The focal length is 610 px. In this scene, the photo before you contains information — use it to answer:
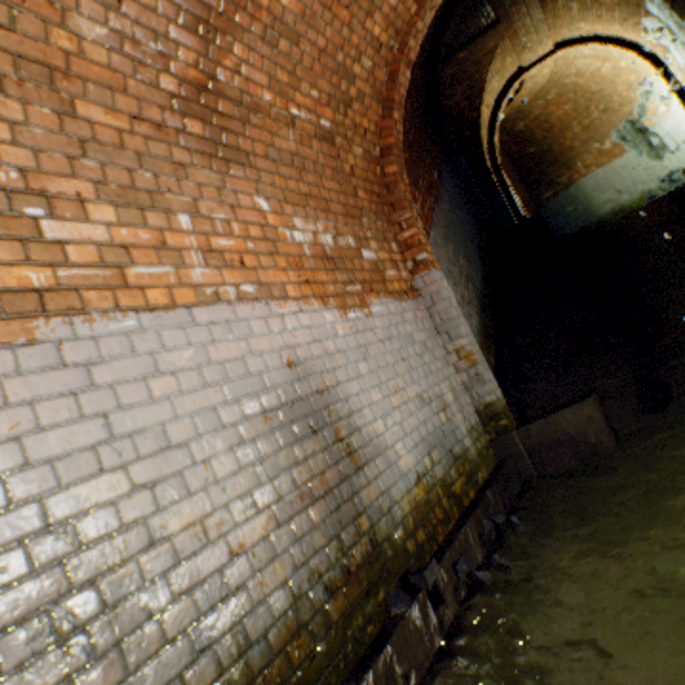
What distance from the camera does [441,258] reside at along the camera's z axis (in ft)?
22.3

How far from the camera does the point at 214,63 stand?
333 cm

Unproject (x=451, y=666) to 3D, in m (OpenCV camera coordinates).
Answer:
(0.49, 1.40, 2.80)

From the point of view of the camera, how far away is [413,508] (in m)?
3.66

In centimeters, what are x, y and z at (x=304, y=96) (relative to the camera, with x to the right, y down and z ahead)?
(-26, -177, 423)

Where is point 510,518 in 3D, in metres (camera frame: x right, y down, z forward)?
(1.16, 1.18, 4.26)

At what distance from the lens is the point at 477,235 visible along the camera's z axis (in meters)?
9.45

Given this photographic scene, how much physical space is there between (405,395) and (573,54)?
13.9 metres

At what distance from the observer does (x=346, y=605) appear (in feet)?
9.08

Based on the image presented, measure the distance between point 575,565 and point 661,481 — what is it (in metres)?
1.46

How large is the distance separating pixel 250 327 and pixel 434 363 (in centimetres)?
236

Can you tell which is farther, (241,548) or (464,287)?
(464,287)

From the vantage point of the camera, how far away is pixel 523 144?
18.1 m

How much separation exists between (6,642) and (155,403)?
884 millimetres

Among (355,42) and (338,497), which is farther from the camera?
(355,42)

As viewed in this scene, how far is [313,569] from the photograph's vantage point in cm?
269

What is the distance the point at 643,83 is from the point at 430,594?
10.4 feet

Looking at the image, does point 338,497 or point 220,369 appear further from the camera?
point 338,497

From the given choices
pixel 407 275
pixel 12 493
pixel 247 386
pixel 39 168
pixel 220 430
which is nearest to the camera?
pixel 12 493

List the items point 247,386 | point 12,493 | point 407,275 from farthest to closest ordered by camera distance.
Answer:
point 407,275 > point 247,386 > point 12,493

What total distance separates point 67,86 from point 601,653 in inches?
132

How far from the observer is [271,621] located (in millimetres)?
2368

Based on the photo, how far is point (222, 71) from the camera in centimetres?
340
